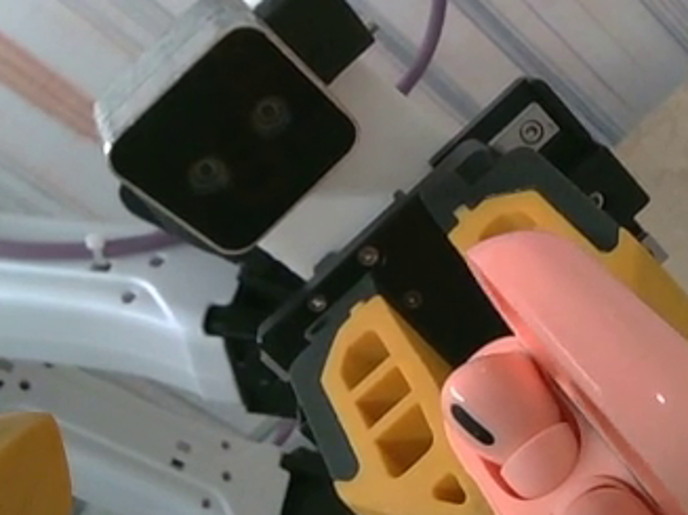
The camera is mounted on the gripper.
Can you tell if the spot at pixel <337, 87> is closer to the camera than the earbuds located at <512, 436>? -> no
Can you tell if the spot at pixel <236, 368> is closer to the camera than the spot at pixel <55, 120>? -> yes
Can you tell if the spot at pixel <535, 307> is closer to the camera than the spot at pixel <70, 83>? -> yes
